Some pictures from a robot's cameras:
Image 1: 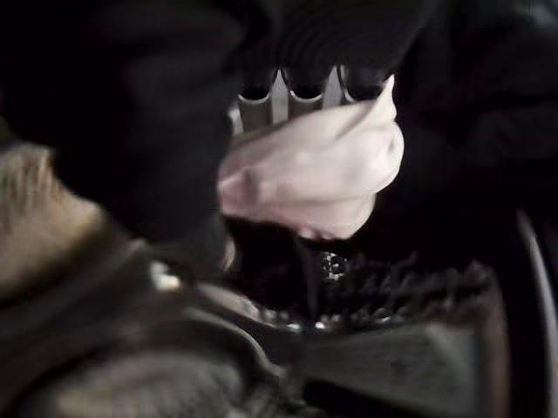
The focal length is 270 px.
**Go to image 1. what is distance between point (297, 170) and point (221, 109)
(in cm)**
approximately 5.6 cm

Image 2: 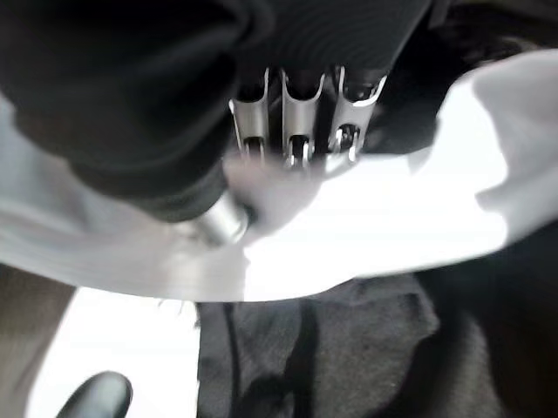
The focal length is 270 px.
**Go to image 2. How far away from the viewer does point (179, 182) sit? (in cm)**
approximately 6.5 cm

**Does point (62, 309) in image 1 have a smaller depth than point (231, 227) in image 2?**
nope

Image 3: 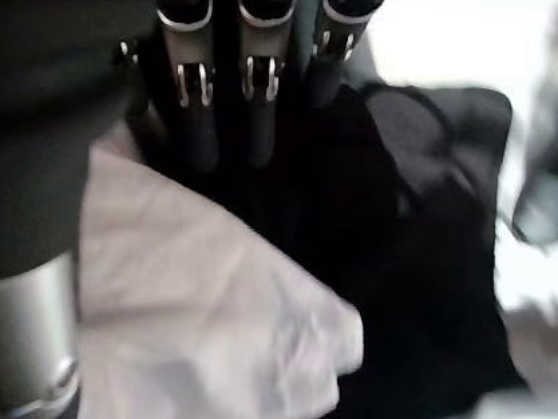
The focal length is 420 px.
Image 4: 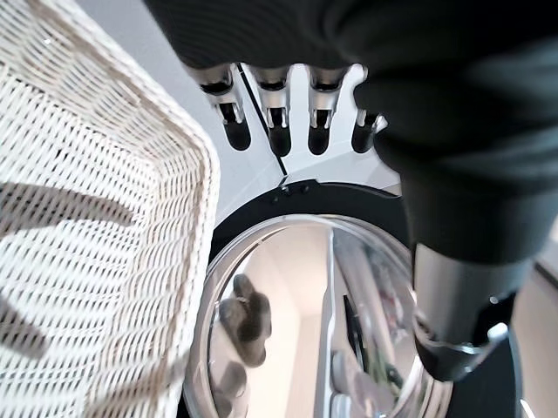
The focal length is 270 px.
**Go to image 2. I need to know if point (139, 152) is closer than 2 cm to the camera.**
nope

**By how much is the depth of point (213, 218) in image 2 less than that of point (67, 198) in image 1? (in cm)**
3.8 cm

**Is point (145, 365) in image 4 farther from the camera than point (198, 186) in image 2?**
yep

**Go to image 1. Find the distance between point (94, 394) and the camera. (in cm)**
approximately 13.2 cm

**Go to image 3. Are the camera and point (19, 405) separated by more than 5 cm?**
yep

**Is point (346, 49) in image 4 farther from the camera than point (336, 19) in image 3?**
nope

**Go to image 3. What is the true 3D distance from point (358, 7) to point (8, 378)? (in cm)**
approximately 11.9 cm

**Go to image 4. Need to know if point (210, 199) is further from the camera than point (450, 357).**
yep

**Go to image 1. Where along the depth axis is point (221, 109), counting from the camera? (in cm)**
approximately 6.5 cm

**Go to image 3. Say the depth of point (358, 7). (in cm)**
approximately 11.9 cm

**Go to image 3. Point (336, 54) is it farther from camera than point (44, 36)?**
yep

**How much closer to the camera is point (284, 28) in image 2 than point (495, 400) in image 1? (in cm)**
8.7 cm

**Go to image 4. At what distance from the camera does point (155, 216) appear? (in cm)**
approximately 27.3 cm

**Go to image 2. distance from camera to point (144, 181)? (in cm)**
approximately 6.3 cm

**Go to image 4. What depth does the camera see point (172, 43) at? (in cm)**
approximately 7.7 cm

